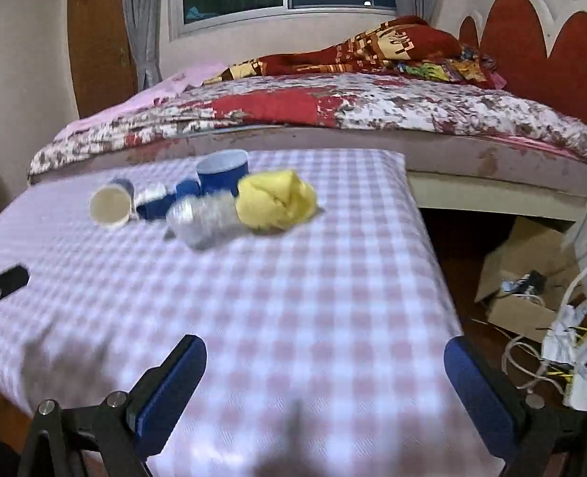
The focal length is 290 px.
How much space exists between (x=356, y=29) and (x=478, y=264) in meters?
1.68

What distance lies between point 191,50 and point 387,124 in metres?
1.91

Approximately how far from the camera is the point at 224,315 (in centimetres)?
24.1

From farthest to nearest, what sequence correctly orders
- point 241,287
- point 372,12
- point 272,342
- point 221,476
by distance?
point 372,12 → point 241,287 → point 272,342 → point 221,476

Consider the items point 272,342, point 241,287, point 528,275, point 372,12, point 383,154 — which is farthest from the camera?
point 372,12

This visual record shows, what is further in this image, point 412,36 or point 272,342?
point 412,36

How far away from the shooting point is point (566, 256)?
0.63 m

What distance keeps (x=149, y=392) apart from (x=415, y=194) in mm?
684

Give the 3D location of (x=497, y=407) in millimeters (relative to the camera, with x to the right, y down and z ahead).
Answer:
(57, 48, 56)

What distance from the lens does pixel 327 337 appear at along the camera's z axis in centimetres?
21.1

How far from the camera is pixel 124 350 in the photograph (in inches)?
8.47

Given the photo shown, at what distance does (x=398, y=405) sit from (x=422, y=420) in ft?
0.07

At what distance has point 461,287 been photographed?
0.78 meters

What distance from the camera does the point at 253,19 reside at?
1.58m

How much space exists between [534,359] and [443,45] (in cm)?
129.6

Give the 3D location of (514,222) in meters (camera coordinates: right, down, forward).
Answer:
(0.694, -0.061, 0.724)

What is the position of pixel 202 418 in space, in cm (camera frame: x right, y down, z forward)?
(-6.6, 12.1, 16.4)

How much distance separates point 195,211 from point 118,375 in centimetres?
18.5

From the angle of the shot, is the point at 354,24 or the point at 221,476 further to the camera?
the point at 354,24

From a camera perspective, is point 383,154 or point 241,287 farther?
point 383,154

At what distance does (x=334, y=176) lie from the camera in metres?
0.43

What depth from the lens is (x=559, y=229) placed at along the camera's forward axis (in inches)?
25.36

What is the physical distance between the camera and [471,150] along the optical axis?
0.54 metres
